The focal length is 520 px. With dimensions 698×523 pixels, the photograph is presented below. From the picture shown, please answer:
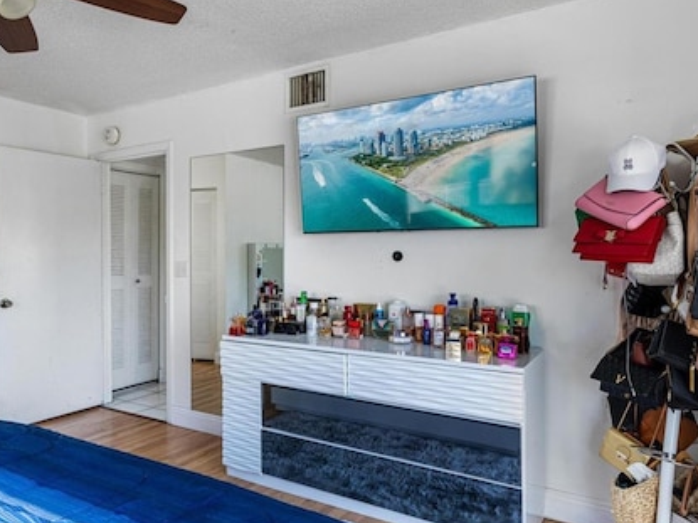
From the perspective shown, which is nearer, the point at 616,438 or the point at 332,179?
the point at 616,438

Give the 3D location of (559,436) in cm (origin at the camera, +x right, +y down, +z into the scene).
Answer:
(95, 80, 251)

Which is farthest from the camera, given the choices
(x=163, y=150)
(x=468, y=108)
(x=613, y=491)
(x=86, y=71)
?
(x=163, y=150)

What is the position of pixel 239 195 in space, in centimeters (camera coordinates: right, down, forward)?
(-79, -47, 369)

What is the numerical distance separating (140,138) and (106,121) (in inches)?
17.3

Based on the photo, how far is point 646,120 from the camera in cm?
234

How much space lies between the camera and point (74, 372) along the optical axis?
3.89m

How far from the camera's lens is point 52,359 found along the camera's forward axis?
3737mm

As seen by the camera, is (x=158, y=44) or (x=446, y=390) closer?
(x=446, y=390)

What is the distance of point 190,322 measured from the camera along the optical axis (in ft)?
12.2

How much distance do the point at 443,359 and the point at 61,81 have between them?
2969mm

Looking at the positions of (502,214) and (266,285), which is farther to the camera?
(266,285)

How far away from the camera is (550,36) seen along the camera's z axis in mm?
2516

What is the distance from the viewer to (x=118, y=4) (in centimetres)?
176

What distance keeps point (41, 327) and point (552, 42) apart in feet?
12.2

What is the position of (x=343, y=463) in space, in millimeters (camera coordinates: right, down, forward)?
(-32, 965, 2523)

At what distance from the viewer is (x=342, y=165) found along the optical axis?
287 centimetres

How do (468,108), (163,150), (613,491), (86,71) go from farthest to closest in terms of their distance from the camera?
(163,150) → (86,71) → (468,108) → (613,491)

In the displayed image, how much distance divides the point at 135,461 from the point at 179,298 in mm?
2235

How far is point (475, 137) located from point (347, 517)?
1894mm

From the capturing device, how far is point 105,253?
4.13 metres

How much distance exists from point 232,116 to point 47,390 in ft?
7.95

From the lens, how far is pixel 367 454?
2.47 m
